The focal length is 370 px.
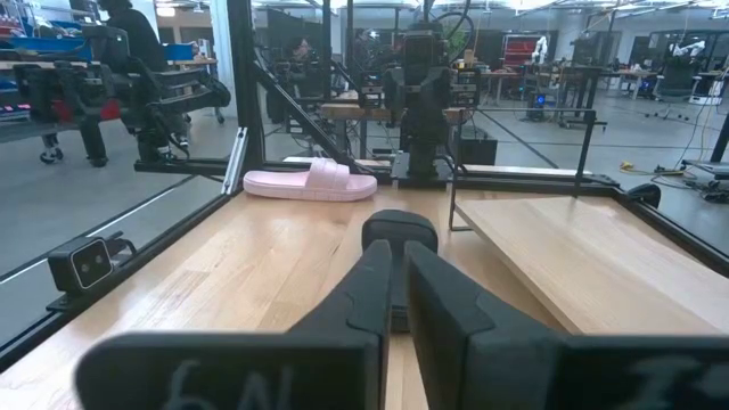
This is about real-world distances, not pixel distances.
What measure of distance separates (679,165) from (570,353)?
4.499 metres

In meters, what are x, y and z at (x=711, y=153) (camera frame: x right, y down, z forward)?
(3.303, -0.471, 3.478)

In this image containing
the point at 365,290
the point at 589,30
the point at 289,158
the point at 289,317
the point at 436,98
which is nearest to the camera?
the point at 365,290

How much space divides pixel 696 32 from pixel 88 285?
5553mm

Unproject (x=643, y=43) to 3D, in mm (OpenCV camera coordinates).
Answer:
(3117, -1773, 4080)

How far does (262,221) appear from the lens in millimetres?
586

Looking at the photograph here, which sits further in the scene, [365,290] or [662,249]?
[662,249]

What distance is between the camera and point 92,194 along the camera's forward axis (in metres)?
2.738

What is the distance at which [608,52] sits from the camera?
13.559 ft

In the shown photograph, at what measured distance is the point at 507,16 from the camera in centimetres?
407.8

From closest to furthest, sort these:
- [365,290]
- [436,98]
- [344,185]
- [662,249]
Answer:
[365,290] → [662,249] → [436,98] → [344,185]

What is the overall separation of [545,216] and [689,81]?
5028mm

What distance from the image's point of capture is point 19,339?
1.077ft

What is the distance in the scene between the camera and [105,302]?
15.28 inches

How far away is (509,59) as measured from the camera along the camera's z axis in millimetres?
4202

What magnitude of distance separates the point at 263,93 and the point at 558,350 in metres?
0.793

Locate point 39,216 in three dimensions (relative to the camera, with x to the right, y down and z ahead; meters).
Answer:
(-2.090, 0.091, 2.357)

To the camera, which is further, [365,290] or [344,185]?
[344,185]

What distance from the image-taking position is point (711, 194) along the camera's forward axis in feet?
9.743

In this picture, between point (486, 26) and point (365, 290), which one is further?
point (486, 26)

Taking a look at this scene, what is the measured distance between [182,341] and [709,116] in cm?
521.6

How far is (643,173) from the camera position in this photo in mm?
3363

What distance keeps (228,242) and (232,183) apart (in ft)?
0.719
